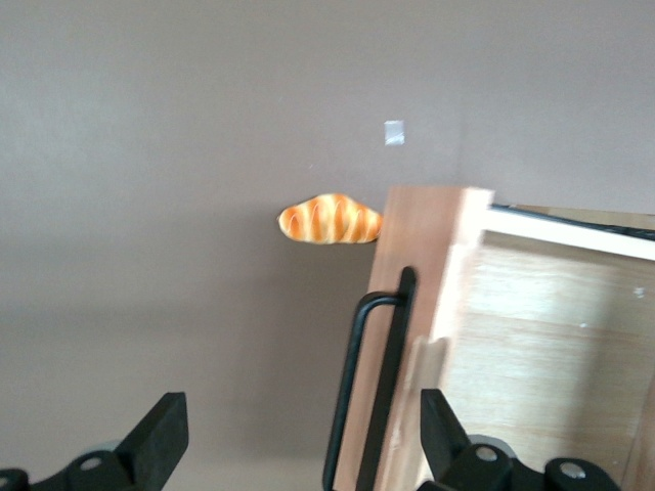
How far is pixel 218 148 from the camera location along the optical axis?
0.485 metres

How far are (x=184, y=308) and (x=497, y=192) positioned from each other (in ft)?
1.482

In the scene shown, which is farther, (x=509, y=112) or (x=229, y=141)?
(x=509, y=112)

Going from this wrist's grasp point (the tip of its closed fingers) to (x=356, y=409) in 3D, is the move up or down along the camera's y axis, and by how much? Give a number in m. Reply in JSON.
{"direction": "down", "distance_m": 0.073}

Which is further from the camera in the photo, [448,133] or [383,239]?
[448,133]

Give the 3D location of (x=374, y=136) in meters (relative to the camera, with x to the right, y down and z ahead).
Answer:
(0.056, -0.149, 0.513)

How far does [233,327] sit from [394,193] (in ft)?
0.976

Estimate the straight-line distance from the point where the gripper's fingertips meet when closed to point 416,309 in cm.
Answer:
11.2

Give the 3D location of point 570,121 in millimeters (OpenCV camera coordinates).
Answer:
(337, -183, 554)

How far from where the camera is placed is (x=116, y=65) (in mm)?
452

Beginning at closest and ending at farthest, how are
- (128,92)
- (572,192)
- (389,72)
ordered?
1. (128,92)
2. (389,72)
3. (572,192)

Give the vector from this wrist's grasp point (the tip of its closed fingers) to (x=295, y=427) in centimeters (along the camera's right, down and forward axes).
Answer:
(-3.8, 19.7, 39.8)

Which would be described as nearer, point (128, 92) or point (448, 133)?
point (128, 92)

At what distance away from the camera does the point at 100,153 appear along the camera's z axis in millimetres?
465

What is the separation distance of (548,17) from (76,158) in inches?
24.53

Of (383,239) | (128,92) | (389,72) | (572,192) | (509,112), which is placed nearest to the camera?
(383,239)

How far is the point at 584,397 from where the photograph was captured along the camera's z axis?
373 millimetres

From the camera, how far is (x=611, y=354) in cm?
36.9

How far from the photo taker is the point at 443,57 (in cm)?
51.1

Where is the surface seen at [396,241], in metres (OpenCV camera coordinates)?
(0.052, -0.007, 0.312)

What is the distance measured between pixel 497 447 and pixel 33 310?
1.820 feet

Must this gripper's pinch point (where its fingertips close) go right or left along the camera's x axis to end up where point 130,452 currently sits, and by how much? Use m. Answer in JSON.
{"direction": "left", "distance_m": 0.044}

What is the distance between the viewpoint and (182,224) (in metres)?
0.492

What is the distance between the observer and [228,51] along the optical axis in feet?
1.538

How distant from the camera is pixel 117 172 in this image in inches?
18.53

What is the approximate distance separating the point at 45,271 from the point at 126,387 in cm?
17.6

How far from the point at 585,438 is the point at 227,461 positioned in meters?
0.443
